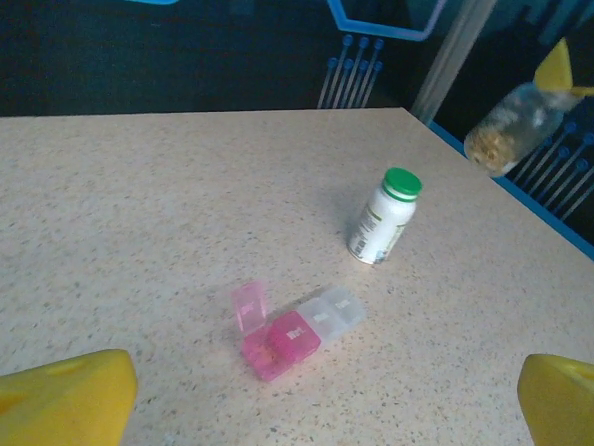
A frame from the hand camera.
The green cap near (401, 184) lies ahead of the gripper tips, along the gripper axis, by 11.9 inches.
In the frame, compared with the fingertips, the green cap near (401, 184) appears higher.
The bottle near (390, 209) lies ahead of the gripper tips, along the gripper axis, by 11.7 inches.
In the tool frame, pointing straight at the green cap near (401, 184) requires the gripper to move down.
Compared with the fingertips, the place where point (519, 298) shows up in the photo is higher.
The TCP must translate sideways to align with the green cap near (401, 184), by 2.9 inches to the right.
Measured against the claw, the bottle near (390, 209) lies right.
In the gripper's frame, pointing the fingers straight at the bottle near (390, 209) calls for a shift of 2.5 inches to the right and 3.4 inches down.
